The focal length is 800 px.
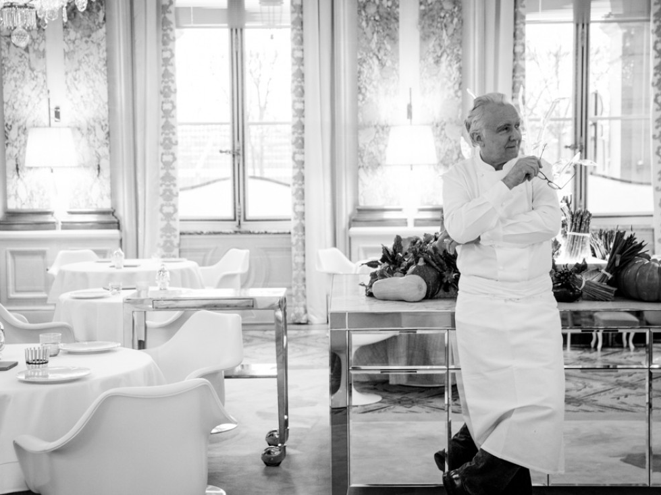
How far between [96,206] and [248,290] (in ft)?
15.4

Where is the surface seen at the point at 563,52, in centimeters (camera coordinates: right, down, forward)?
(244, -204, 830)

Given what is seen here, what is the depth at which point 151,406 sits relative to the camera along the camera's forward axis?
2.38 meters

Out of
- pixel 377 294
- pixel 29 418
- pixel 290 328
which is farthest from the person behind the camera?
pixel 290 328

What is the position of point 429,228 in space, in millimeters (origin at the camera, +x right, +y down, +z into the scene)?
(1009, -189, 8077)

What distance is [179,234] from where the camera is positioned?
8303 mm

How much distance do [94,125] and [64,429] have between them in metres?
5.99

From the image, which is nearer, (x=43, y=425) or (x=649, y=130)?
(x=43, y=425)

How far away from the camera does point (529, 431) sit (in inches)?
101

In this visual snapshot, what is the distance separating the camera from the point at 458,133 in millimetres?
8106

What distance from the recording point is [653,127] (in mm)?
8072

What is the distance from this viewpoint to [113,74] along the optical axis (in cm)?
808

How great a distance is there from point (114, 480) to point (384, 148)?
6.15m

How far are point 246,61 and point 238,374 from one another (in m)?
4.85

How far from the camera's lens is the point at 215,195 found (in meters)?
8.53

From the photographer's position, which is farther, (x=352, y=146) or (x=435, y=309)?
(x=352, y=146)

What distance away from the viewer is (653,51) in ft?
26.5

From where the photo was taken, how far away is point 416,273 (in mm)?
3306

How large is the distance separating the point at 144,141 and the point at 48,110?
104cm

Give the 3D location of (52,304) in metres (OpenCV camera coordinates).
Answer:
(-2.72, 0.56, 7.82)

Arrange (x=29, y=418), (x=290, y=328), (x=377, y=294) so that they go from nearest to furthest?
1. (x=29, y=418)
2. (x=377, y=294)
3. (x=290, y=328)

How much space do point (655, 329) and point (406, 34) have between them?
5.61 meters
